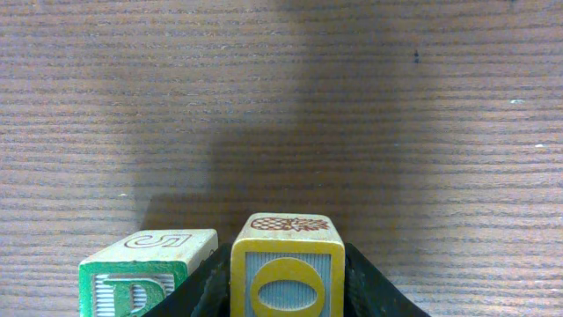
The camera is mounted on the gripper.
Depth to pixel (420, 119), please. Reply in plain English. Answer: About 10.1cm from the camera.
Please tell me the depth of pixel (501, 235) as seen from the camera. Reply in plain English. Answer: About 10.2cm from the camera.
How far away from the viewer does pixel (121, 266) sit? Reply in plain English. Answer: About 7.5cm.
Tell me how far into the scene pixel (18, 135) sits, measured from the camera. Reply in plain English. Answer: 10.5cm or so.
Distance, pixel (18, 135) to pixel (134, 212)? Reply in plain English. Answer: The distance is about 5.2cm.
